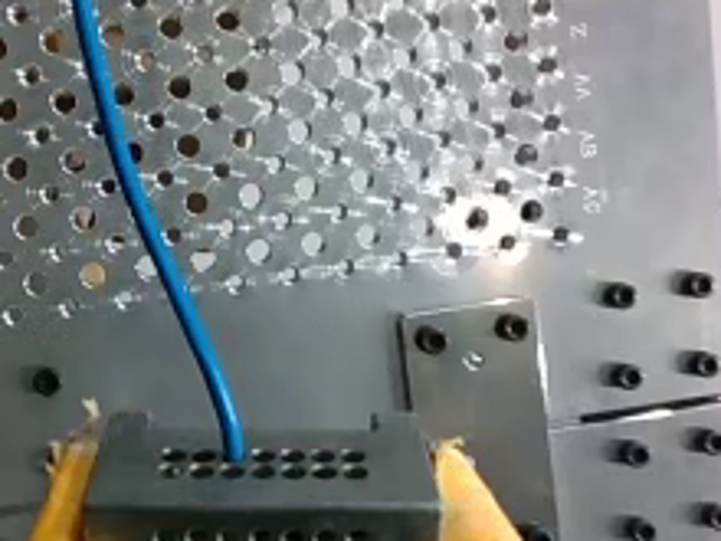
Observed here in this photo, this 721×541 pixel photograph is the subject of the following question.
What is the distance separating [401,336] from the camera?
1.189 ft

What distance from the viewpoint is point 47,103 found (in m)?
0.33

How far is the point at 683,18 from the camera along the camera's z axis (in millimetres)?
377

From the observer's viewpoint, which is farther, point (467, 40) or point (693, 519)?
point (693, 519)

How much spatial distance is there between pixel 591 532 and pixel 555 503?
0.86 inches

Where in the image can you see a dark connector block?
(260, 526)

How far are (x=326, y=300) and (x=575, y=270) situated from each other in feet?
0.30

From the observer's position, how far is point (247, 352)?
0.35m

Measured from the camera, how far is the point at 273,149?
35.1 centimetres

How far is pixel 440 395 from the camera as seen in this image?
0.36m

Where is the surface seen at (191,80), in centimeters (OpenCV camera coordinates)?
(-5.9, -6.6, 34.4)

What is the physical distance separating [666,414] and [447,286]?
99 millimetres

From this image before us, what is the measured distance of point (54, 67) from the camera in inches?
13.14

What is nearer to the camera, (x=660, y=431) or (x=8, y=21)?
(x=8, y=21)

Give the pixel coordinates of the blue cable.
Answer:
(145, 221)

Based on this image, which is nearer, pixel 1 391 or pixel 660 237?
pixel 1 391

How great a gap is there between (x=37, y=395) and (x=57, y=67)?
114mm

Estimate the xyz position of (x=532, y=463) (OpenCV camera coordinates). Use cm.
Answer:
(6.4, 7.2, 37.4)

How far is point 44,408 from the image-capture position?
341 millimetres
